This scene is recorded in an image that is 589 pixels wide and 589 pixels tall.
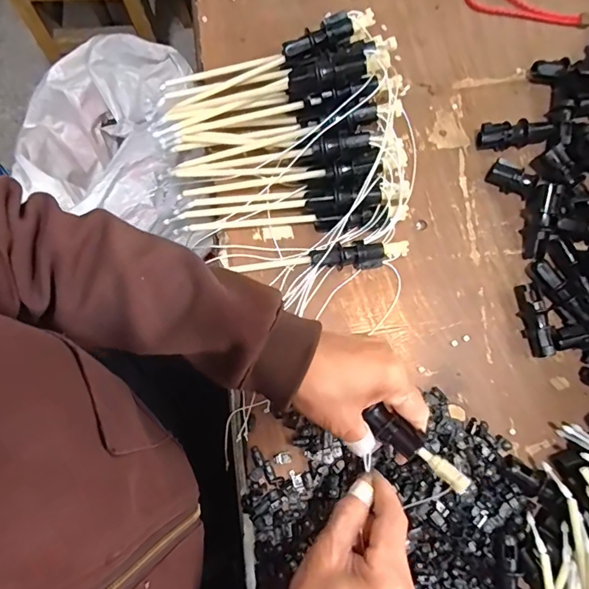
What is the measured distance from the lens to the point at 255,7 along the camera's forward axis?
490 millimetres

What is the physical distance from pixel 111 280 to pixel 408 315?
265 mm

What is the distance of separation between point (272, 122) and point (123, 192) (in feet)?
0.929

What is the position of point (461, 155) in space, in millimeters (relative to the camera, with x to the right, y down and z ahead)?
(163, -135, 459)

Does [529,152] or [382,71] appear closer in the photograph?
[382,71]

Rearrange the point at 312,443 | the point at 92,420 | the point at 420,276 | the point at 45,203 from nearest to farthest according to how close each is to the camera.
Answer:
the point at 92,420 < the point at 45,203 < the point at 312,443 < the point at 420,276

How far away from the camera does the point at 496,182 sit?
448 millimetres

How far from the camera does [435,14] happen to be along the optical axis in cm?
48.9

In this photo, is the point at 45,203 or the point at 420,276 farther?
the point at 420,276

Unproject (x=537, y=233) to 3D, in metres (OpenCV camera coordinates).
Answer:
(0.221, -0.054, 0.424)

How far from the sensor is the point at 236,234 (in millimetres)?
430

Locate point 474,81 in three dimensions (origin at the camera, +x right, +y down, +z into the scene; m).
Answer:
(0.180, -0.213, 0.475)

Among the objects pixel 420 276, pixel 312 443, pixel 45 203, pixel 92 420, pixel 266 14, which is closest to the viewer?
pixel 92 420

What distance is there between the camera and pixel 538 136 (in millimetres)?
451

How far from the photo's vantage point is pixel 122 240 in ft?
0.937

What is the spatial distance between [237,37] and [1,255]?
34.5cm

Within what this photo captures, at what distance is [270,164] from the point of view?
16.58 inches

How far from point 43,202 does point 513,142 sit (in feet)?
1.349

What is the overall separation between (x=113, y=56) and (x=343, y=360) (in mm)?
718

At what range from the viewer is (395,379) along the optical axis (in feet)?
0.938

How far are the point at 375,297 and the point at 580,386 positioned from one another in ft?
0.653

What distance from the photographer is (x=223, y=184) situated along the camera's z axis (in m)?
0.424
